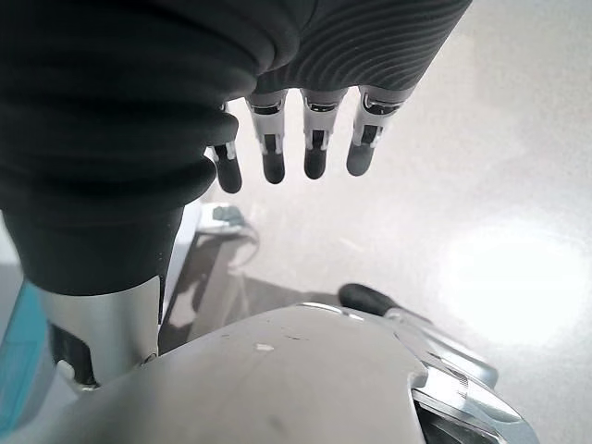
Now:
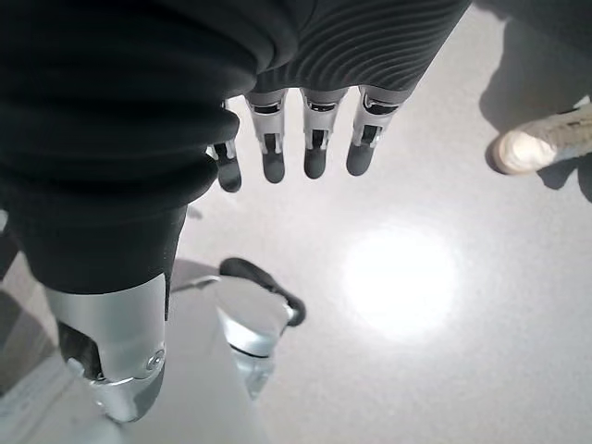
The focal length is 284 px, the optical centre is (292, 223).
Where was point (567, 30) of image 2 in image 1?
out of view
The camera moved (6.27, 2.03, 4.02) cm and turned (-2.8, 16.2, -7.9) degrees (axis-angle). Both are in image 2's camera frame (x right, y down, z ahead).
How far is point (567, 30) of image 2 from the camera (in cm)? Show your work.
In image 1: out of view, so can't triangulate
Depth by eye ~ 60.3 cm
